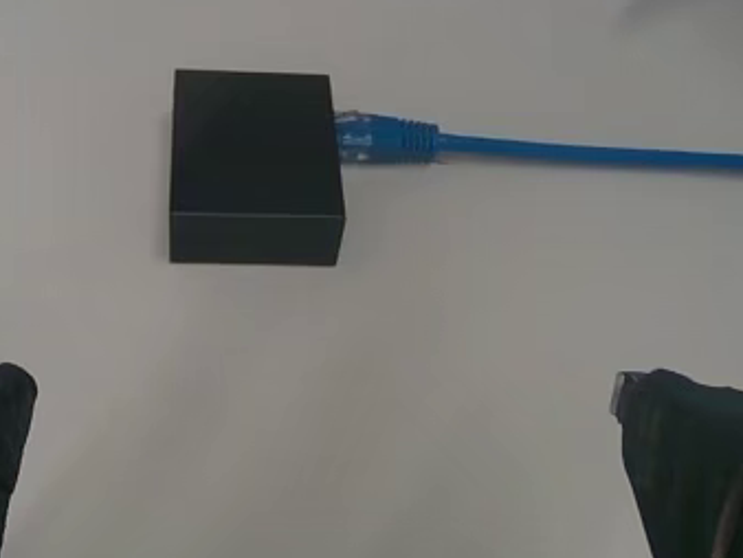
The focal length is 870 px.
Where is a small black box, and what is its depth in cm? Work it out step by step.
Location: (258, 179)
Endpoints: (173, 166), (340, 169)
Span in pixels = sqrt((340 - 173)^2 + (169 - 166)^2) = 167 px
Real span ≈ 4.2 cm
Distance from the camera = focal length * real span / span in pixels = 870 * 4.2 / 167 = 21.9 cm
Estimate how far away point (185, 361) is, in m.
0.205
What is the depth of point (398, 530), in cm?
17.8
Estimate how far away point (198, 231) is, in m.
0.213
